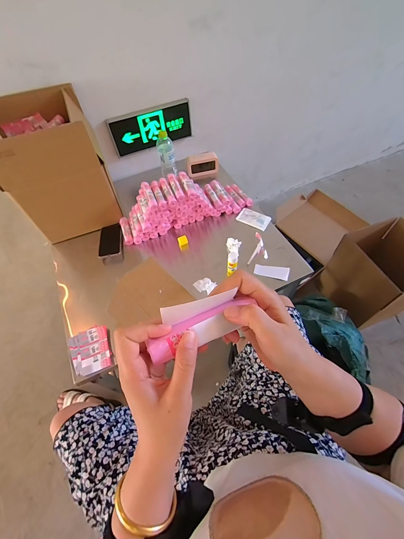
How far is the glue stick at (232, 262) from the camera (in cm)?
79.3
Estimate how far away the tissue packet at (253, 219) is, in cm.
97.5
